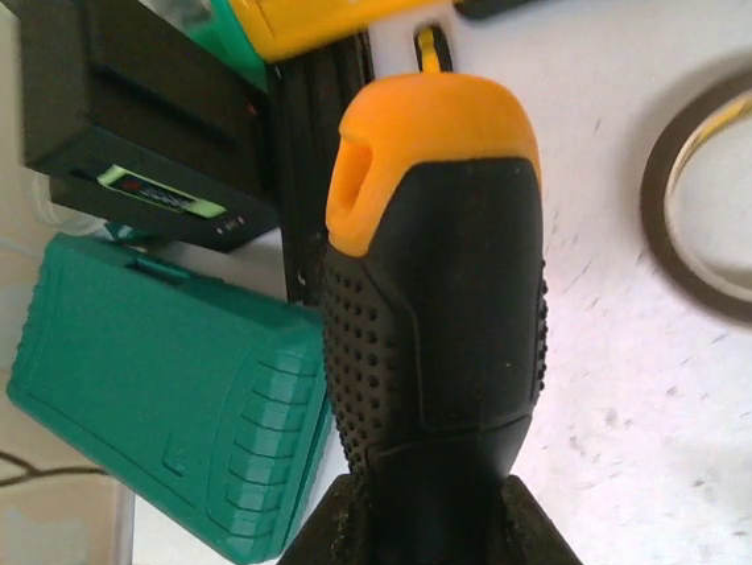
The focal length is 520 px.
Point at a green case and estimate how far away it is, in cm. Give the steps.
Location: (180, 376)
Edges: (137, 491), (209, 279)
Size in pixels = sqrt((209 - 137)^2 + (491 - 279)^2) = 224 px
Real size: about 11.7 cm
Depth = focal length * real size / size in pixels = 520 * 11.7 / 224 = 27.2 cm
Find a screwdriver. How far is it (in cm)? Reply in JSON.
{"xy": [436, 310], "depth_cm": 7.3}
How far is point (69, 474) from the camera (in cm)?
36.5
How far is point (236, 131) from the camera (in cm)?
27.3
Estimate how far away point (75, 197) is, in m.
0.230
